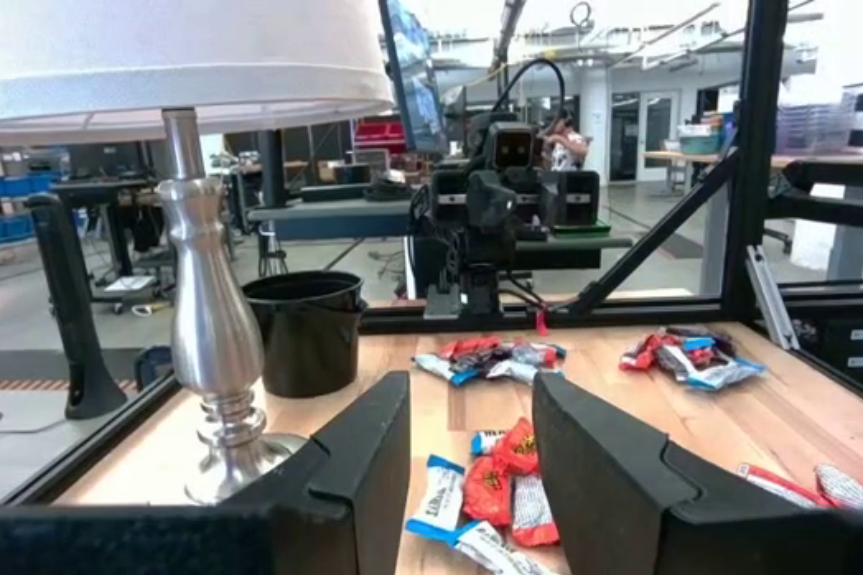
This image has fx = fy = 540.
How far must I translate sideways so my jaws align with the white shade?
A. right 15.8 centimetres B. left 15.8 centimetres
B.
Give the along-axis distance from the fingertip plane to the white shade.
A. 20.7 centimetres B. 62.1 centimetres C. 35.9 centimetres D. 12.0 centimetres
D.
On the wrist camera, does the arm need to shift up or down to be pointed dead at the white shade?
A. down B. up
B.
